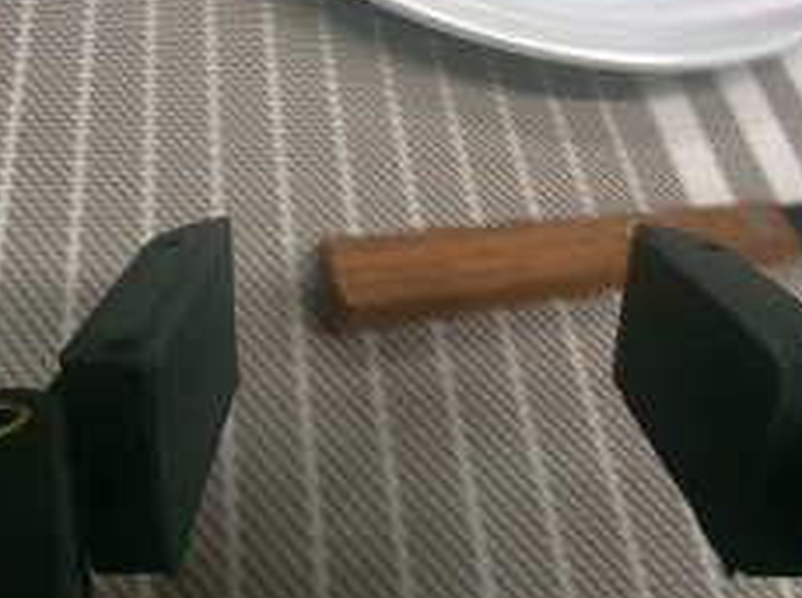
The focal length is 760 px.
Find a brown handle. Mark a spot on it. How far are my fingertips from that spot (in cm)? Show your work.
Where the fingertips would meet: at (425, 306), depth ≈ 11.4 cm
Brown handle: at (408, 278), depth ≈ 12.9 cm
Ahead = object depth - fingertip depth = 12.9 - 11.4 = 1.5 cm
Right of the fingertips ≈ -0.2 cm
Down from the fingertips ≈ -0.4 cm
Straight-line distance = √(ahead² + right² + down²) = √(1.5² + (-0.2)² + (-0.4)²) = 1.6 cm
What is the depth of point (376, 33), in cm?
17.6
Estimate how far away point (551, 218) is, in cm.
15.6
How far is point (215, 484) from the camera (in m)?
0.117
